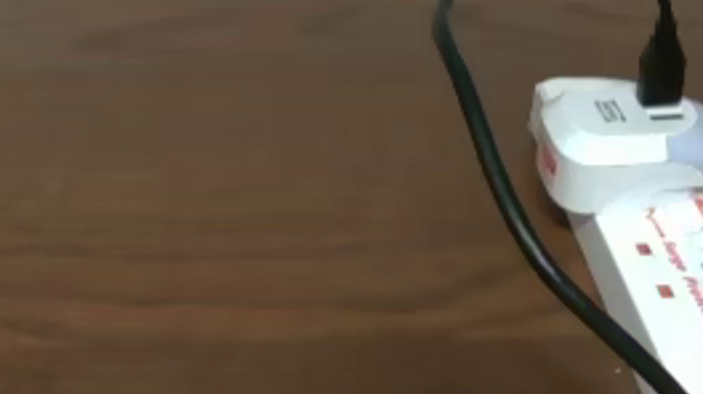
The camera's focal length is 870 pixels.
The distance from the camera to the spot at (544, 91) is 0.382 meters.
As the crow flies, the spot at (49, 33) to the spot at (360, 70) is 0.195 meters.
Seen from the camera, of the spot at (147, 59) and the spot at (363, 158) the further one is the spot at (147, 59).
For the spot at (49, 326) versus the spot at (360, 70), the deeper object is the spot at (360, 70).
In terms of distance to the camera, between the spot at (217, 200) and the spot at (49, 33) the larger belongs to the spot at (49, 33).
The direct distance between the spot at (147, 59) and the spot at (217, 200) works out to 0.139 meters.
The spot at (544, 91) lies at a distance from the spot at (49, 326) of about 0.227 meters.
